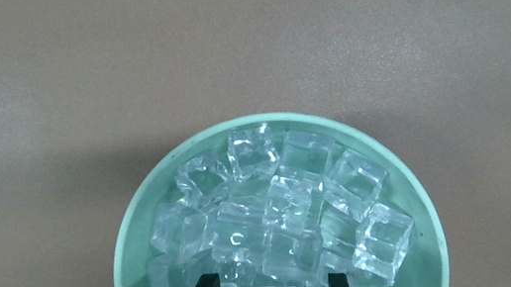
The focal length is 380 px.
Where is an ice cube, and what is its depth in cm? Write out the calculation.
Location: (253, 156)
Edges: (229, 158), (274, 147)
Size in the image = sqrt((274 - 229)^2 + (158 - 147)^2) = 46 px
Actual size ≈ 2.0 cm
Distance = focal length * actual size / size in the image = 380 * 2.0 / 46 = 16.5 cm
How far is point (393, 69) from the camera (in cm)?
19.6
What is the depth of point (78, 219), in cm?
20.5
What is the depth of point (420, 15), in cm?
19.3
